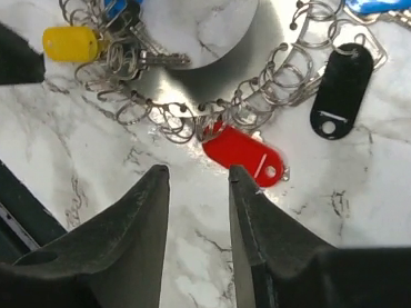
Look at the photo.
* **nearer to end effector the black tag located at (340, 93) vs the yellow tag located at (70, 44):** black tag
* **the red tag located at (245, 155) depth along approach from the gripper tips (millimeters):** 53
* **the red tag located at (245, 155) lateral side vs the fingertips:** right
